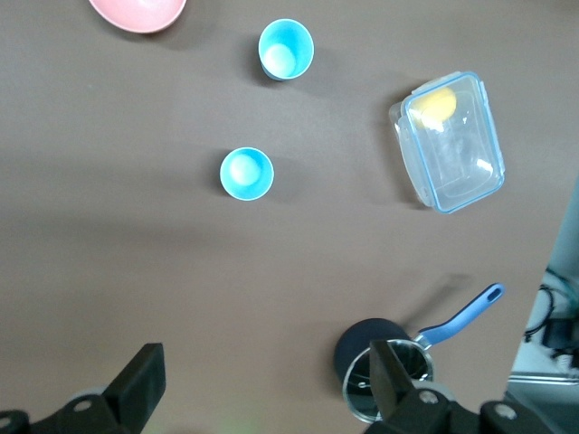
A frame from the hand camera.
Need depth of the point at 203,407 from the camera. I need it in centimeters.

66.7 cm, roughly.

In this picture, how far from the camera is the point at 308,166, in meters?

About 0.597 m.

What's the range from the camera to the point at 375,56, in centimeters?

57.4 cm from the camera.

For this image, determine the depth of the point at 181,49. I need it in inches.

20.9 in.

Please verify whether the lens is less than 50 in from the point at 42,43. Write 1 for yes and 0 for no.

1

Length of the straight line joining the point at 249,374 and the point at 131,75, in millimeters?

About 559 mm apart.

